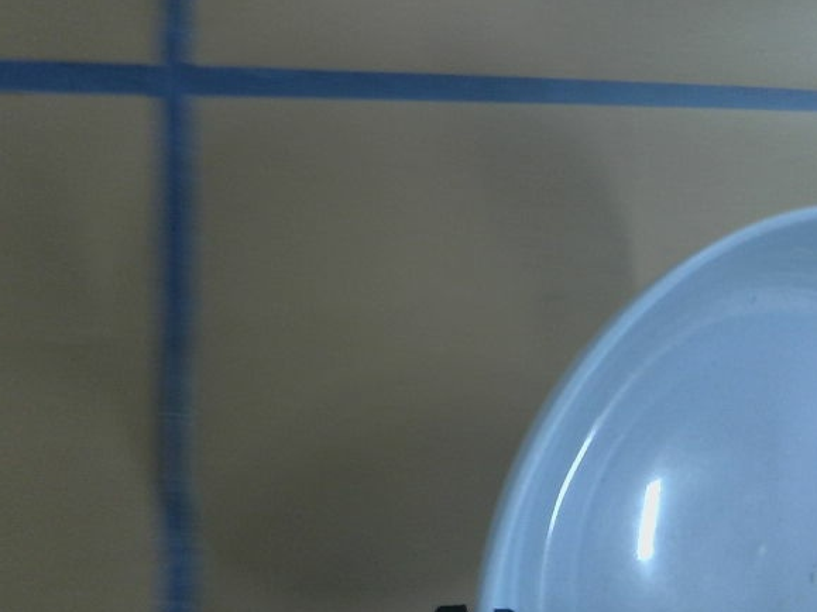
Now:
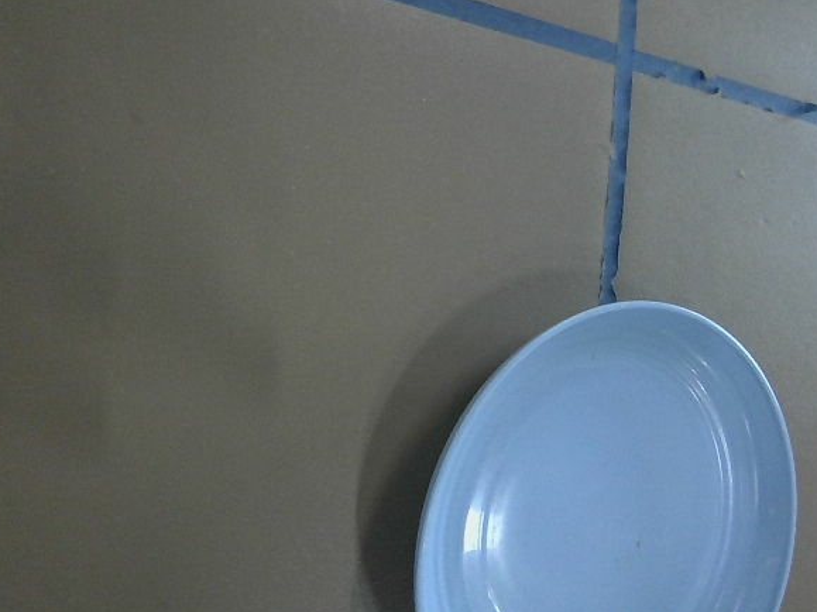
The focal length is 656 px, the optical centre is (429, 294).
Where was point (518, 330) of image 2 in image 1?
out of view
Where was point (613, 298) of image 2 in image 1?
out of view
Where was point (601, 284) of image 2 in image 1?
out of view
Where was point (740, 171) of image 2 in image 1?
out of view
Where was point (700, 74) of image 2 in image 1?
out of view
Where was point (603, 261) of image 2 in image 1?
out of view
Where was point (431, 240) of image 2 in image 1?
out of view
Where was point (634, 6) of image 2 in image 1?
out of view
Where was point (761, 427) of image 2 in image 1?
out of view
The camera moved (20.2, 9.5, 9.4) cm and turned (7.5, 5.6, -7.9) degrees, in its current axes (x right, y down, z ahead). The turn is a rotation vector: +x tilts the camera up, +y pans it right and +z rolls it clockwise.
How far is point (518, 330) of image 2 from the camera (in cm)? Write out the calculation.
In image 1: out of view, so can't triangulate
Depth by eye ≈ 27.5 cm
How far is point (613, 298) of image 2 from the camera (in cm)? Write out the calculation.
In image 1: out of view, so can't triangulate
Depth by eye ≈ 29.7 cm
